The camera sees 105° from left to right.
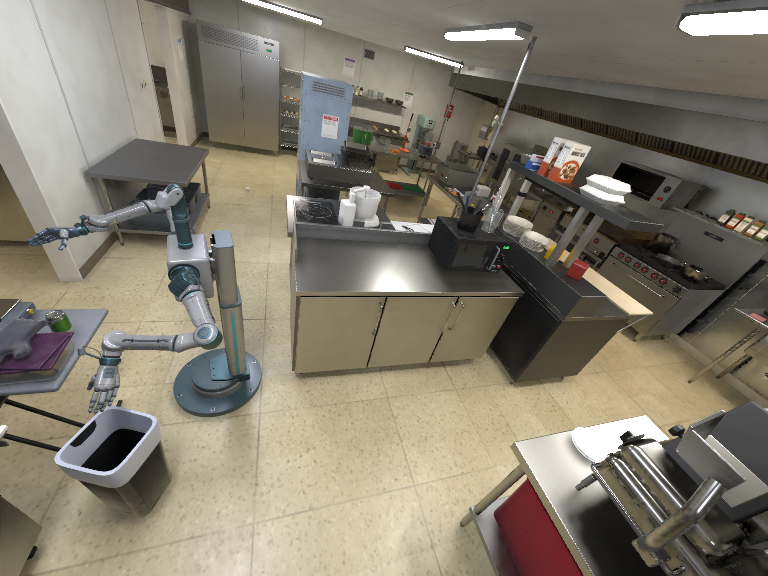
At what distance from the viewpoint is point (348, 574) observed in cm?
145.4

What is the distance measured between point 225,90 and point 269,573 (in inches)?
276.89

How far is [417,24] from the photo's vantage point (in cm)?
298.8

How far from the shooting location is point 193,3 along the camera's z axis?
5.34m

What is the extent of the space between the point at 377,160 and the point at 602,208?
607.6 centimetres

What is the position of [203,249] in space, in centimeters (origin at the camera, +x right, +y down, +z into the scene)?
(-88.6, -18.9, 145.5)

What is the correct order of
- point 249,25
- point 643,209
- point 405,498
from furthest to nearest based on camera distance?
point 249,25, point 643,209, point 405,498

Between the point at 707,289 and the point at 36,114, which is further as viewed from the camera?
the point at 707,289

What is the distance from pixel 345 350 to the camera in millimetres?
2136

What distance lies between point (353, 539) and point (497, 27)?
3.39 meters

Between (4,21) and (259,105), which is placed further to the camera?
(259,105)

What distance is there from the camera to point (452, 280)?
2.18m

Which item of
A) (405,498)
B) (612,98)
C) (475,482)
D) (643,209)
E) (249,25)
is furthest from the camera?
(249,25)

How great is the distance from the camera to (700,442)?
0.69 metres

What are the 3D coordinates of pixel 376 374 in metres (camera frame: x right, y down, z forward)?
(-0.062, 0.714, 2.448)

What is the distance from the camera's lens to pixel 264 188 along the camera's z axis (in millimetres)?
5018

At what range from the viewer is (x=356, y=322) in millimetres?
1989

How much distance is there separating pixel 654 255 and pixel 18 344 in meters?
5.49

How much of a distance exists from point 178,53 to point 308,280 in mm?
5785

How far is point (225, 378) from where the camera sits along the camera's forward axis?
6.441 ft

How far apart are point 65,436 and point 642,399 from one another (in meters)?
4.49

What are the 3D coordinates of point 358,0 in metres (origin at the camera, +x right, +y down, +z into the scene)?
(-0.226, -2.547, 2.627)

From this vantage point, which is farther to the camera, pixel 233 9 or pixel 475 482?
pixel 233 9
